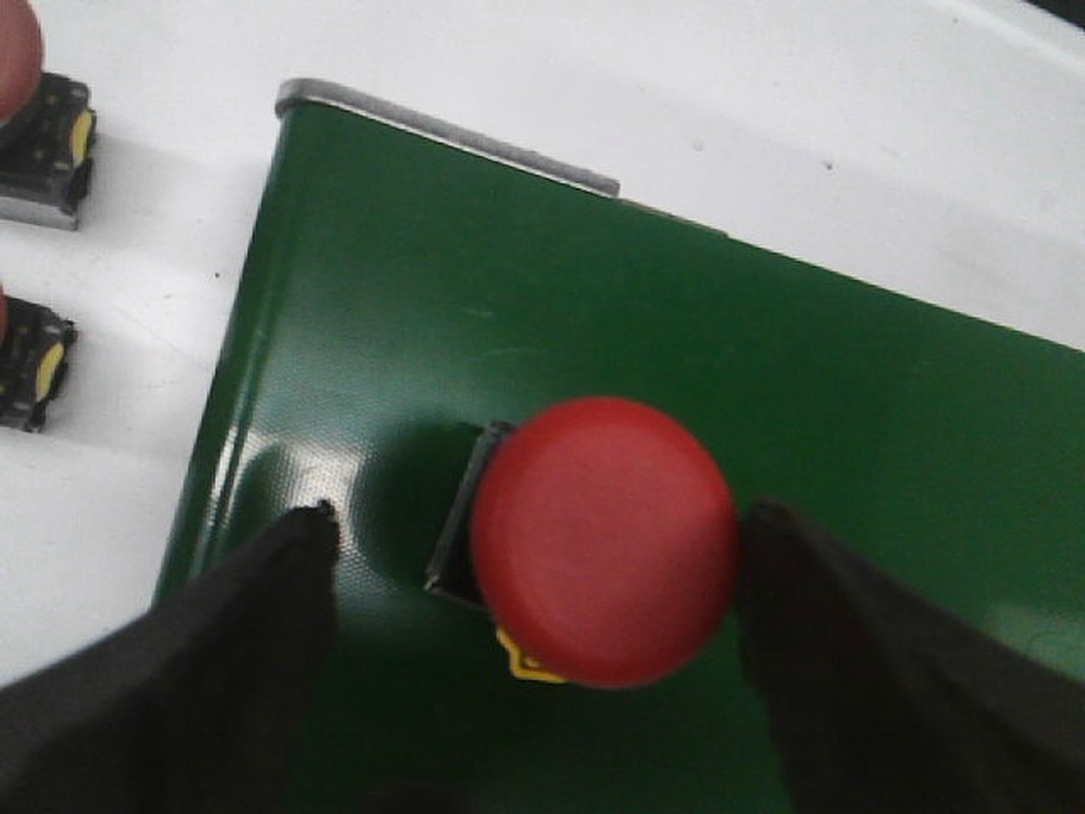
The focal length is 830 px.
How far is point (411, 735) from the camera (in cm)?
17.4
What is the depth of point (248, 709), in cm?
9.3
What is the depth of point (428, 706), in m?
0.176
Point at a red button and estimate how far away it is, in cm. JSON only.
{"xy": [604, 529], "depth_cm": 11.7}
